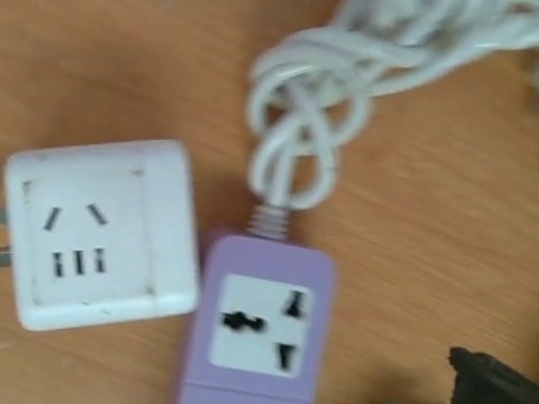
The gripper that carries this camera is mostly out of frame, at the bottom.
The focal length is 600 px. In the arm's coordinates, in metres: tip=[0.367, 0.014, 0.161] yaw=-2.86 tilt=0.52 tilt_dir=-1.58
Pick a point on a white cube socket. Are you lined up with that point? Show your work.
White cube socket: pixel (99, 215)
Where the gripper would land: (145, 292)
Error right in the image ≈ -0.015 m
Error up in the image ≈ 0.024 m
Image right, in the arm's axes = (cos(yaw), sin(yaw)) = (cos(-2.86), sin(-2.86)) = (-0.961, -0.278)
Image up, in the arm's axes = (-sin(yaw), cos(yaw)) = (0.278, -0.961)
Move = error right · image right + error up · image up = -0.015 · (-0.961, -0.278) + 0.024 · (0.278, -0.961) = (0.021, -0.019) m
Target = tip + move = (0.367, 0.014) + (0.021, -0.019) = (0.388, -0.005) m
Distance to move = √(0.021² + (-0.019)²) = 0.028 m
Lined up (within 0.02 m)? 0.028 ≥ 0.02, so no
